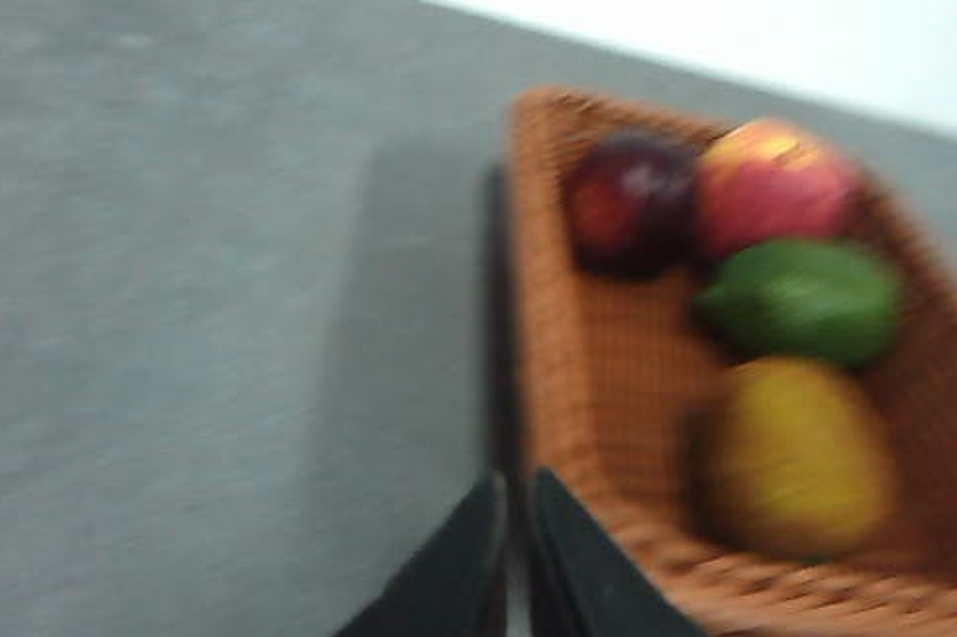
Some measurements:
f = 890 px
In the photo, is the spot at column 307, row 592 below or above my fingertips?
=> Below.
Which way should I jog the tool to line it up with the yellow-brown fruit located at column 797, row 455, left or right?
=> right
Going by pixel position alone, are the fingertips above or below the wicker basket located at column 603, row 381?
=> Below.
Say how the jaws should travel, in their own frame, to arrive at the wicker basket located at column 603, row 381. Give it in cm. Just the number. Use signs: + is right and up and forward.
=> 3.2, -8.6, 20.6
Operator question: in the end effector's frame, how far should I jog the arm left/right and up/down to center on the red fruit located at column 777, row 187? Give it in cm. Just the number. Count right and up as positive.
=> 11.2, -2.6
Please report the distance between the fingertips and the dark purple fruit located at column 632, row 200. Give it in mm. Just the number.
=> 271
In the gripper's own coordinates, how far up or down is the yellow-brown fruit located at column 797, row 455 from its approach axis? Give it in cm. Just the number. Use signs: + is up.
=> -7.5
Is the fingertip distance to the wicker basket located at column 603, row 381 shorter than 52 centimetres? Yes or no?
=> Yes.
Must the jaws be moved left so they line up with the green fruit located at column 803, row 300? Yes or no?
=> No.
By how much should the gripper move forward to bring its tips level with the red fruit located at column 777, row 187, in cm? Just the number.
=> 27.6
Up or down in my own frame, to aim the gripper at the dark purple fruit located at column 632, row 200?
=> down
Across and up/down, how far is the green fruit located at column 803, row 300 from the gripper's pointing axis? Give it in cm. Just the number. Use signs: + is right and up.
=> 11.2, -6.0
